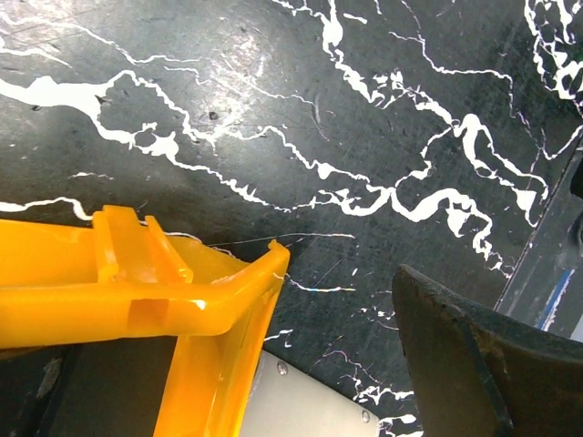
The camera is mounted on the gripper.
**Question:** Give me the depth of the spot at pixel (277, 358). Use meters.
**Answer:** around 0.193 meters

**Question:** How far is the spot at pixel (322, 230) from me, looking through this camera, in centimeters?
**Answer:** around 18.5 centimeters

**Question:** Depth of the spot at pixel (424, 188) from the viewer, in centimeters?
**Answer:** around 20.8 centimeters

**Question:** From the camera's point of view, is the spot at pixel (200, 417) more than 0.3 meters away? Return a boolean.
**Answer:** false

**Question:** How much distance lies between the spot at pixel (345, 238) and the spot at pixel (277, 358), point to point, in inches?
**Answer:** around 2.7 inches

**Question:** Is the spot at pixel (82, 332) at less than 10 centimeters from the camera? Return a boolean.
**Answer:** true

